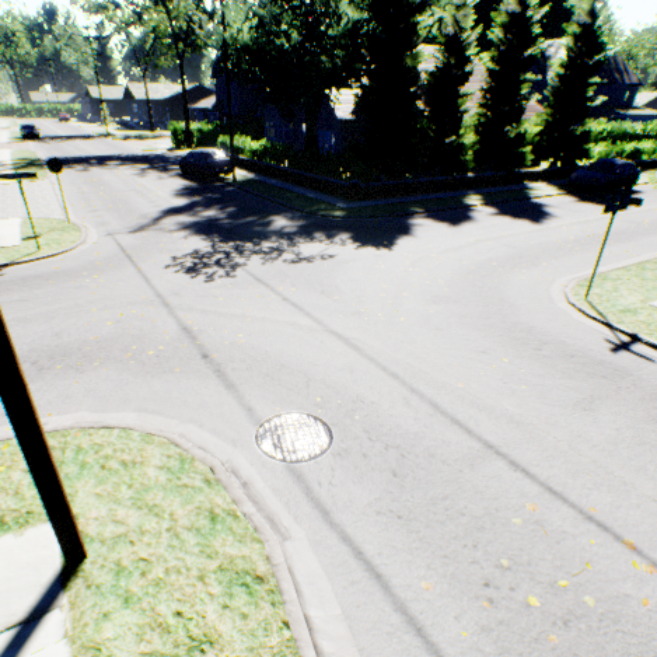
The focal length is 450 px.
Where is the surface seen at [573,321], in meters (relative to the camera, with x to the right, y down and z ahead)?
(5.59, -0.12, 10.54)

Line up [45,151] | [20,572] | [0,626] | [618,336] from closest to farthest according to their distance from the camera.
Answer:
[0,626]
[20,572]
[618,336]
[45,151]

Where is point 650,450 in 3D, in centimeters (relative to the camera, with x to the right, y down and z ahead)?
(463, 178, 655)

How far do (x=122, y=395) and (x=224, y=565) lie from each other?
390cm

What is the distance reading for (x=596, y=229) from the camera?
1890cm

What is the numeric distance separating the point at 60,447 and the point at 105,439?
58cm

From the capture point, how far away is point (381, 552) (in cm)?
479

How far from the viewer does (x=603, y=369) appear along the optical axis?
28.4ft

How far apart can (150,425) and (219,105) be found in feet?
196

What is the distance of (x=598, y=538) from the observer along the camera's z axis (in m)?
5.09

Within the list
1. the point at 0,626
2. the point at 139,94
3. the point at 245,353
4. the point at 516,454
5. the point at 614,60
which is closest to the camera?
the point at 0,626

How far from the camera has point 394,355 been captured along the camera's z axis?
8.83 metres

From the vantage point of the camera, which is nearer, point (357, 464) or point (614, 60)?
point (357, 464)

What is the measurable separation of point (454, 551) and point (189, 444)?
367 centimetres

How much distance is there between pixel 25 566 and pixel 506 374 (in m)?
7.68

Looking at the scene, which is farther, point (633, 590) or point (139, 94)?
point (139, 94)

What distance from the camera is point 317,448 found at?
20.6 ft

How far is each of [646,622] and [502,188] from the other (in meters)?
26.4

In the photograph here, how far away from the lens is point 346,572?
455 centimetres

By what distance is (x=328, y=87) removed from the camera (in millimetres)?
26884

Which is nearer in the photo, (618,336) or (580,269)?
(618,336)

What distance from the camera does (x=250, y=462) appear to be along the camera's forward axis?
5.97m

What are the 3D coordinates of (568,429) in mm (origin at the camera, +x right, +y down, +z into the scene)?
(3652, 1569, 6921)
